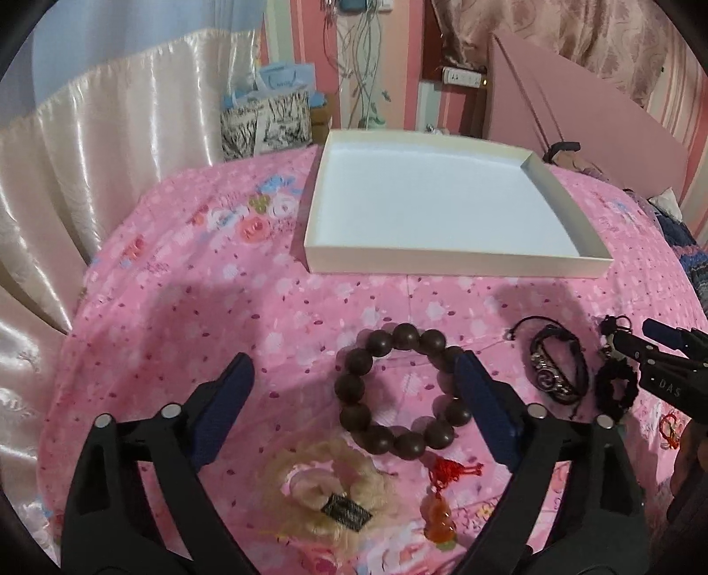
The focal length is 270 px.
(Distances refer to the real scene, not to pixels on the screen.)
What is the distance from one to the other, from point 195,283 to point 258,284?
0.063 metres

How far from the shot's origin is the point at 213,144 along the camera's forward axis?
1.370ft

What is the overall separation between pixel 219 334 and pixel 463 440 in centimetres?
19.2

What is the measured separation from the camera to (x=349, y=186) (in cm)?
31.2

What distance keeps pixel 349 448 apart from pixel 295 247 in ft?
0.579

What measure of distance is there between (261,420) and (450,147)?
0.410m

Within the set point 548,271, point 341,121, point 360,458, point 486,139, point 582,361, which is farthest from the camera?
point 341,121

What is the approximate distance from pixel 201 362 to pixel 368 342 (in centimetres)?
12.6

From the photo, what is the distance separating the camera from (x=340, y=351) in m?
0.190

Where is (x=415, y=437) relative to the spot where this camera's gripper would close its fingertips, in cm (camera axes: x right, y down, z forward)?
(3.7, 5.7, 1.1)

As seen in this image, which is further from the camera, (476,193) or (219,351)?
(476,193)

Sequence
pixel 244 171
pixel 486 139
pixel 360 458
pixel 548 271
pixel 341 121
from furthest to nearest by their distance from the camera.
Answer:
pixel 341 121, pixel 486 139, pixel 244 171, pixel 548 271, pixel 360 458

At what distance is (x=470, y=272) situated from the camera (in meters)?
0.226

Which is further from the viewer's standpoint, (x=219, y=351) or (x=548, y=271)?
(x=548, y=271)

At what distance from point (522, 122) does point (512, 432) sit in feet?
3.583

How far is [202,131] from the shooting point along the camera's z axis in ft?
1.261

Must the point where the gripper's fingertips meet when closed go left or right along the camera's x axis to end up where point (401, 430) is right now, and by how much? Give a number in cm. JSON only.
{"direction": "right", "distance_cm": 3.1}

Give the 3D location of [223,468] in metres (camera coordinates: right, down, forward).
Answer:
(-0.085, 0.122, 0.134)

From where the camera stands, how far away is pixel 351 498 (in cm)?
11.7

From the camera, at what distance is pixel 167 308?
0.201m

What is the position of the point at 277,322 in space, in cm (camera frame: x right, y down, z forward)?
(-5.8, 3.1, 20.1)

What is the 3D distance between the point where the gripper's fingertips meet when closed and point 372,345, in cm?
5.3

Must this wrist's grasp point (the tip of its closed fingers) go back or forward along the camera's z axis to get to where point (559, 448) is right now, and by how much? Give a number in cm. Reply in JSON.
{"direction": "back", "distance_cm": 8.3}

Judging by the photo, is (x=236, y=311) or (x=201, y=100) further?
(x=201, y=100)

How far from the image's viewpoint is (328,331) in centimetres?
20.0

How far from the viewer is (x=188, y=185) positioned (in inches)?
13.16

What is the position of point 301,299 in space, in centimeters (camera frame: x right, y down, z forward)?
(-4.1, 1.3, 21.6)
